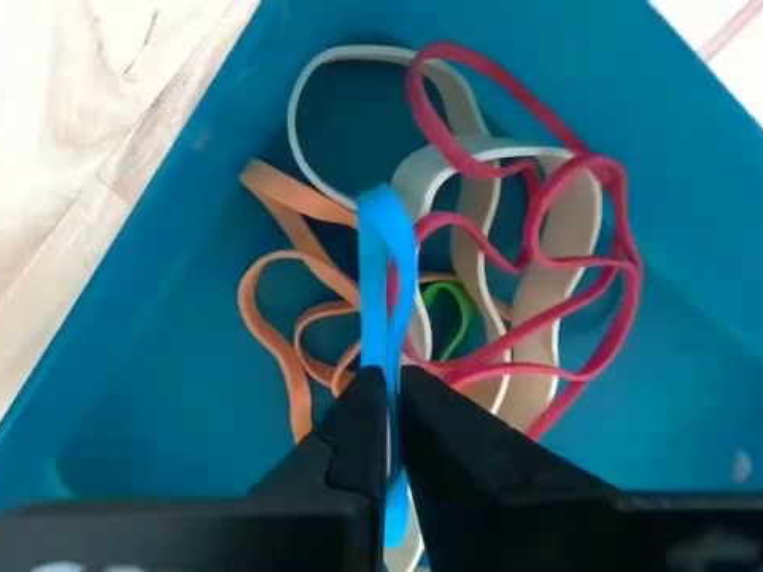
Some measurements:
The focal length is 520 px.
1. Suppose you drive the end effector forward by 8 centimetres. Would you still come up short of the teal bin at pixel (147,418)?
No.
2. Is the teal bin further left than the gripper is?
Yes.
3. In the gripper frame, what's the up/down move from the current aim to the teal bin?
3.5 centimetres down.
